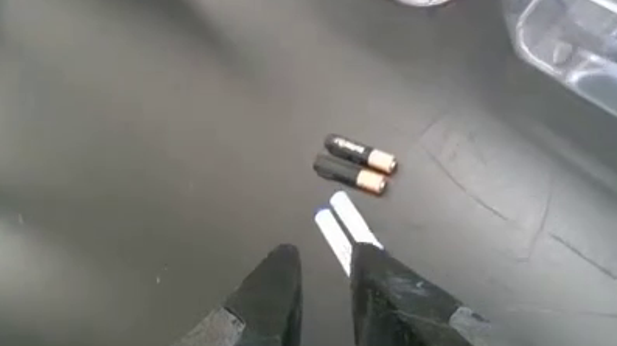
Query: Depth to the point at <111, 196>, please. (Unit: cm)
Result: about 35.4cm
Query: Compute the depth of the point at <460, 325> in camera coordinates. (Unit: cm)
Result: about 6.9cm
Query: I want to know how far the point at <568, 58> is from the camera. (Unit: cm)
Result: about 27.7cm
